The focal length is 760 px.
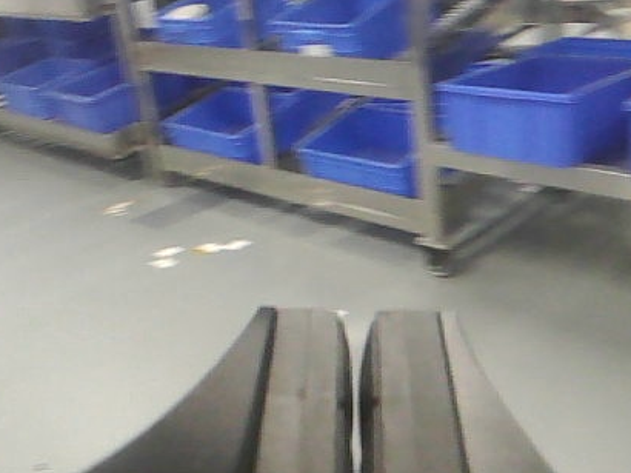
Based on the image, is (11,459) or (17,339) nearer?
(11,459)

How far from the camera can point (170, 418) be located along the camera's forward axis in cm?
9.0

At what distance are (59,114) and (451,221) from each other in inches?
76.36

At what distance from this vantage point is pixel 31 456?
1620 millimetres

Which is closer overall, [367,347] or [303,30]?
[367,347]

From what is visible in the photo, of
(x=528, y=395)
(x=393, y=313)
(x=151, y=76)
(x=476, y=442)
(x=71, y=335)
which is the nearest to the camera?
(x=476, y=442)

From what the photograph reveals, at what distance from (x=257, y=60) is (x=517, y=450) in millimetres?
2408

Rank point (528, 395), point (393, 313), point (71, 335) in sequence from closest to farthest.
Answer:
point (393, 313)
point (528, 395)
point (71, 335)

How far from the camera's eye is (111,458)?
81mm

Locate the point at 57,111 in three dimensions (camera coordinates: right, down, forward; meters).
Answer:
(-1.117, -0.542, 3.295)

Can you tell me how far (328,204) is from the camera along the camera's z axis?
2.473m

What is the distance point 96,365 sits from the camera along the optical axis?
190.7 cm

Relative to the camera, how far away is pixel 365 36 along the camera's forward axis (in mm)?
2122

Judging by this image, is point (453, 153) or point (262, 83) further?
point (262, 83)

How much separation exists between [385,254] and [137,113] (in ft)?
4.598

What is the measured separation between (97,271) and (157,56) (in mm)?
875

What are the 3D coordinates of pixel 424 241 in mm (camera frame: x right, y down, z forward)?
(307, 13, 2155)

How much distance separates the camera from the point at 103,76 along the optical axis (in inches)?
136.83

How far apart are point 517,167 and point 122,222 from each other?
4.969ft

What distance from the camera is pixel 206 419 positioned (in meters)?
0.089

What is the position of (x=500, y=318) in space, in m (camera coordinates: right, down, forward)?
(0.455, 0.200, 1.878)

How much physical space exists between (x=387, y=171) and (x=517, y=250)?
1.450 feet

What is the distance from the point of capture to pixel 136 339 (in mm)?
2007
